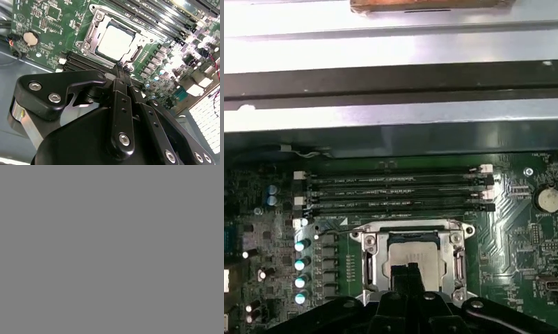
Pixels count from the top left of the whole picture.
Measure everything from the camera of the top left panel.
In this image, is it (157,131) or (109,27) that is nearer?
(157,131)

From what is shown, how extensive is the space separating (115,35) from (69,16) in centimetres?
6.8

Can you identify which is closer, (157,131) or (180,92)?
(157,131)

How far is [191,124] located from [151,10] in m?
0.184

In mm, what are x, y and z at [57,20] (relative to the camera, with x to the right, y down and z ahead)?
(-72, -85, 188)

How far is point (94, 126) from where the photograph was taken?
71mm

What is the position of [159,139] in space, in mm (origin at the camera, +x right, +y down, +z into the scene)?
(26, 30, 71)

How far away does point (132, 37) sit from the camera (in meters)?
0.193

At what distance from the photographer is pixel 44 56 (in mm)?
221

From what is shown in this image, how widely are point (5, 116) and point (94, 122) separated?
0.420 ft

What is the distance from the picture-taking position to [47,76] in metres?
0.082

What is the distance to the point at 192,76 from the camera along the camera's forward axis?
0.228m

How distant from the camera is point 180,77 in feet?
0.777

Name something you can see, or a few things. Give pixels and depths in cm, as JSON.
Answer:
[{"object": "silver cpu cover", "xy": [90, 32], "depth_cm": 19.1}]

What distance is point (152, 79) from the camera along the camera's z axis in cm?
24.2

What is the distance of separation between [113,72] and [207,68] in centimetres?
15.8

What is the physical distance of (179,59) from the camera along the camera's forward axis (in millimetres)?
218

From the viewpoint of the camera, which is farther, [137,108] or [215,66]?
[215,66]
